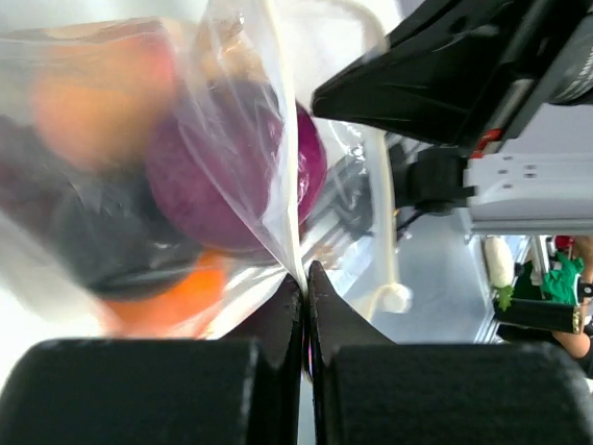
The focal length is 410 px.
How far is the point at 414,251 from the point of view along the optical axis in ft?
2.23

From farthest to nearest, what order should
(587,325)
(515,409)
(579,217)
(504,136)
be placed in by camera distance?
(587,325)
(579,217)
(504,136)
(515,409)

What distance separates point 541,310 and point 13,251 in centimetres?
98.1

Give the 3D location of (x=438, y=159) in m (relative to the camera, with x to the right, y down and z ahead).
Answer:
(0.176, -0.077, 0.497)

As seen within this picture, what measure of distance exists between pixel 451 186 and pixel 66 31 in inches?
16.23

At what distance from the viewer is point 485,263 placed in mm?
922

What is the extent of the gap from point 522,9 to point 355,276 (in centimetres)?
42.8

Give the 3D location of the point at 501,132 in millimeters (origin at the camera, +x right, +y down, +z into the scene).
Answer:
(104, -46, 202)

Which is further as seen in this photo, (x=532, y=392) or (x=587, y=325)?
(x=587, y=325)

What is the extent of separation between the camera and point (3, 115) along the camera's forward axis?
0.27 metres

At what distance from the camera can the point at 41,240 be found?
0.900ft

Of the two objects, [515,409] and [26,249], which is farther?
[26,249]

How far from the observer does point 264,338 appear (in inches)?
3.20

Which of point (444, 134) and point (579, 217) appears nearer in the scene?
point (444, 134)

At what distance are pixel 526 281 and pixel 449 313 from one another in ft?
2.38

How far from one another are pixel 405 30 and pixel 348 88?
0.04 metres

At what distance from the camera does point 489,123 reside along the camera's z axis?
19.5cm

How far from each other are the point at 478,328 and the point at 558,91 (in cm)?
80.8

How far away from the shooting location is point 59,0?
306mm

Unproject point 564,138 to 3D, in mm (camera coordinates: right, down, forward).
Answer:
(461, -145, 678)

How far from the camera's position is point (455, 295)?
803 millimetres

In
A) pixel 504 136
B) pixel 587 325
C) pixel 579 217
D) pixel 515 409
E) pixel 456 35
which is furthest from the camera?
pixel 587 325

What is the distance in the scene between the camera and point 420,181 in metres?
0.51
